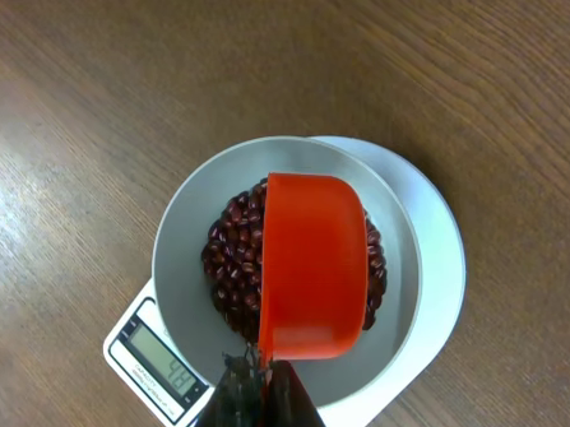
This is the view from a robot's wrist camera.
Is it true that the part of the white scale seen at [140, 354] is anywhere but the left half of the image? no
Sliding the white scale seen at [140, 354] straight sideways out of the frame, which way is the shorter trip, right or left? left
